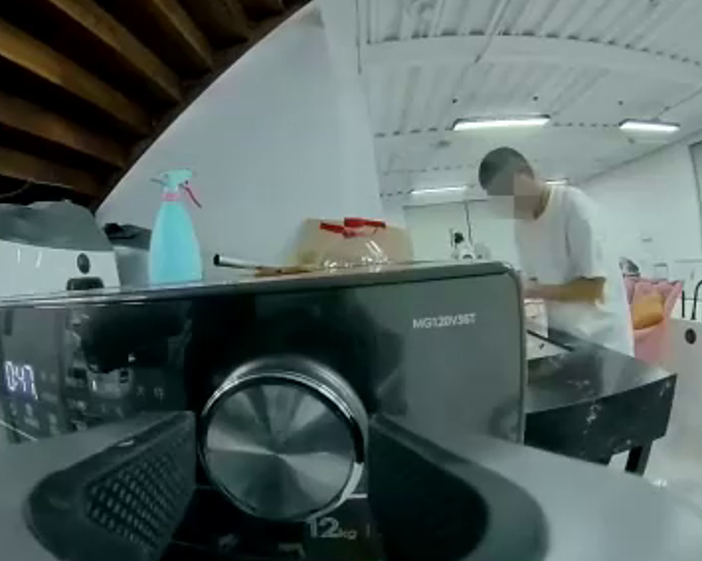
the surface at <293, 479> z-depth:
9 centimetres
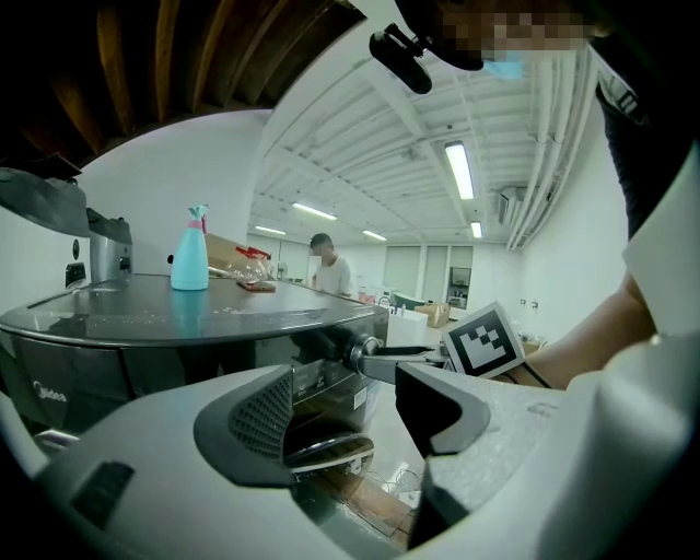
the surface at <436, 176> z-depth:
226 centimetres
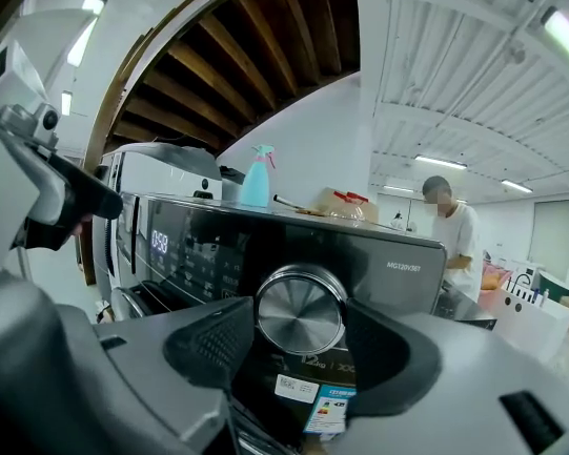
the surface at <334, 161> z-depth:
157 centimetres
